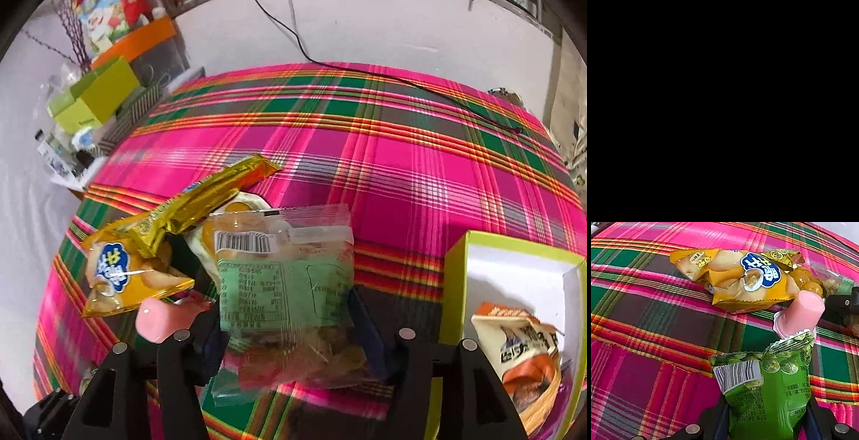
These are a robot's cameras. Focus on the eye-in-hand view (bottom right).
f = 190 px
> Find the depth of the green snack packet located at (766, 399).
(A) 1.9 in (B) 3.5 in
(B) 3.5 in
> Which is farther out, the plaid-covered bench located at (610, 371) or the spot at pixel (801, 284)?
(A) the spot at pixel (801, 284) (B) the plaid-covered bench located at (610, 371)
(A) the spot at pixel (801, 284)
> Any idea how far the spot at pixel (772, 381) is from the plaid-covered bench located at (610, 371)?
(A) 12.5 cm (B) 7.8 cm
(A) 12.5 cm
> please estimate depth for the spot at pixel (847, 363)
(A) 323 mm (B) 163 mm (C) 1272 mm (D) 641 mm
(B) 163 mm
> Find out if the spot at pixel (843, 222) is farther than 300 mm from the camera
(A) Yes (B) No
(A) Yes
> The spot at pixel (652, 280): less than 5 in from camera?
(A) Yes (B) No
(B) No
